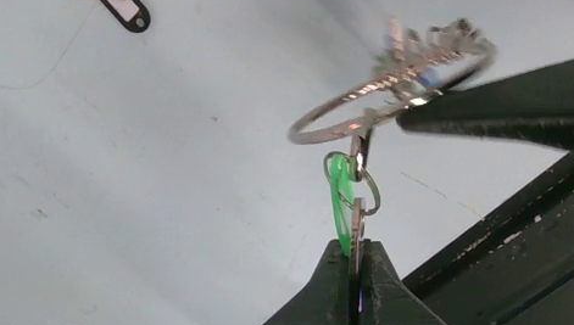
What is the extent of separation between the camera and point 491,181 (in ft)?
1.258

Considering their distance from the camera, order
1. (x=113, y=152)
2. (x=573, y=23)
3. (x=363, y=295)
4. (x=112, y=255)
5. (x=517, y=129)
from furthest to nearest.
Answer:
(x=112, y=255), (x=113, y=152), (x=573, y=23), (x=517, y=129), (x=363, y=295)

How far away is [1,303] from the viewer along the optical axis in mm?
495

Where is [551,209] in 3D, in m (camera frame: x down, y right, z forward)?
(0.036, 0.204, 0.379)

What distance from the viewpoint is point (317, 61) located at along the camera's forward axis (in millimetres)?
380

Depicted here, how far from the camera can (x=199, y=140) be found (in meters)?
0.415

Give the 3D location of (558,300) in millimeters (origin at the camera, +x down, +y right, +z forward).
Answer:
(112, 221, 395)

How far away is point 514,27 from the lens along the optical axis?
0.347 m

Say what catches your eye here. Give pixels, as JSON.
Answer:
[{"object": "keyring", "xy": [375, 88]}]

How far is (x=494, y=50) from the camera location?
0.349 m

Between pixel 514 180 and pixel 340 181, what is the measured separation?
12.08 inches

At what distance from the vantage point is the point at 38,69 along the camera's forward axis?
1.378 feet

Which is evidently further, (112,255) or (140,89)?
(112,255)

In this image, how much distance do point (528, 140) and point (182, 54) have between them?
30.3 cm

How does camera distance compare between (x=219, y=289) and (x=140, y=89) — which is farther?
(x=219, y=289)

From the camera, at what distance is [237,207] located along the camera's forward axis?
427 mm

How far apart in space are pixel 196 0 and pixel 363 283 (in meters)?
0.319

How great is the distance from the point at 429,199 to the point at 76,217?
0.941 ft
